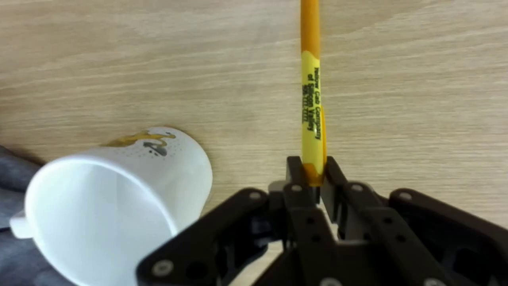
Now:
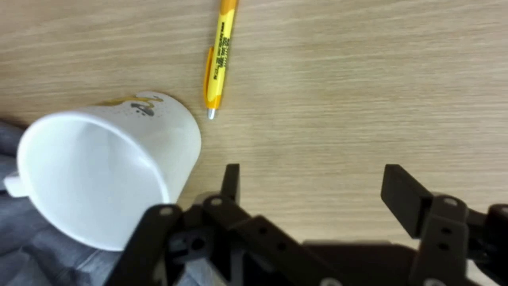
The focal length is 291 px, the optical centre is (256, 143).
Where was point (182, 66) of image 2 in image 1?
[195, 101]
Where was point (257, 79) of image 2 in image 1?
[271, 115]
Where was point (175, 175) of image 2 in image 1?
[187, 217]
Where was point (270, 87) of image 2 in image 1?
[284, 123]
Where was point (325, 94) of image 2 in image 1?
[341, 130]
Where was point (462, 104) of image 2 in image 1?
[484, 142]
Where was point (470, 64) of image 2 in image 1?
[491, 103]
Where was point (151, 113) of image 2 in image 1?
[164, 153]
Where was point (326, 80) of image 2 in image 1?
[341, 117]
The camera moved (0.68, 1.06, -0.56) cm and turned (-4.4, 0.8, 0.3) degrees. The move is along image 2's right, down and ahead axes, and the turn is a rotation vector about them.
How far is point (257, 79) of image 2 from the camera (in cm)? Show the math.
Match in image 1: (271, 115)
Lens distortion: small
Corrected for the turn = (271, 115) rotated by (4.4, -0.8, -0.3) degrees = (267, 92)
Disparity in y = 92 - 79 = 13 px
Pixels from centre = 92 - 143 = -51 px
Depth = (focal length · move down - pixels from centre · move ahead) / disparity = (291 · 1.06 - (-51) · (-0.56)) / 13 = (308.46 - 28.56) / 13 = 279.9 / 13 = 21.5 cm
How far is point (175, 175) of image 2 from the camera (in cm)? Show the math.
Match in image 1: (187, 217)
Lens distortion: small
Corrected for the turn = (187, 217) rotated by (4.4, -0.8, -0.3) degrees = (184, 194)
Disparity in y = 194 - 175 = 19 px
Pixels from centre = 194 - 143 = 51 px
Depth = (focal length · move down - pixels from centre · move ahead) / disparity = (291 · 1.06 - 51 · (-0.56)) / 19 = (308.46 - (-28.56)) / 19 = 337.02 / 19 = 17.7 cm
